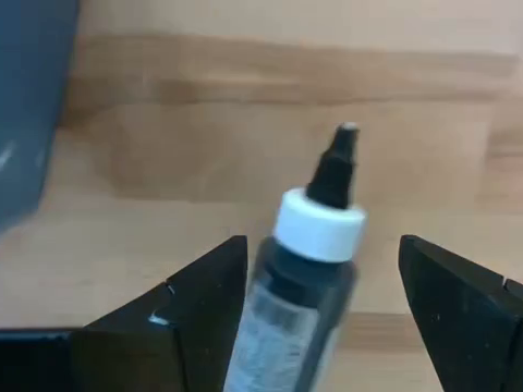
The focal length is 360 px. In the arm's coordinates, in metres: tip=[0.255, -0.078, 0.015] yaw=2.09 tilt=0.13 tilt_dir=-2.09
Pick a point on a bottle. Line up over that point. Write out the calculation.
Bottle: at (305, 273)
Going straight down, the gripper lands at: (333, 254)
Gap right in the picture ≈ -0.009 m
Gap up in the picture ≈ -0.005 m
Picture right, in the arm's axes = (cos(yaw), sin(yaw)) = (cos(2.09), sin(2.09)) = (-0.496, 0.868)
Picture up, in the arm's axes = (-sin(yaw), cos(yaw)) = (-0.868, -0.496)
Move = gap right × picture right + gap up × picture up = -0.009 × (-0.496, 0.868) + (-0.005) × (-0.868, -0.496) = (0.009, -0.005) m
New position = tip + move = (0.255, -0.078) + (0.009, -0.005) = (0.264, -0.083) m
Length of the move = √(0.009² + (-0.005)²) = 0.010 m
Lined up already (within 0.02 m)? 0.010 < 0.02, so yes
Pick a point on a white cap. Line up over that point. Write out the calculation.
White cap: at (317, 230)
Going straight down, the gripper lands at: (333, 254)
Gap right in the picture ≈ -0.005 m
Gap up in the picture ≈ 0.009 m
Picture right, in the arm's axes = (cos(yaw), sin(yaw)) = (cos(2.09), sin(2.09)) = (-0.496, 0.868)
Picture up, in the arm's axes = (-sin(yaw), cos(yaw)) = (-0.868, -0.496)
Move = gap right × picture right + gap up × picture up = -0.005 × (-0.496, 0.868) + 0.009 × (-0.868, -0.496) = (-0.005, -0.009) m
New position = tip + move = (0.255, -0.078) + (-0.005, -0.009) = (0.250, -0.087) m
Length of the move = √((-0.005)² + (-0.009)²) = 0.010 m
Lined up already (within 0.02 m)? 0.010 < 0.02, so yes
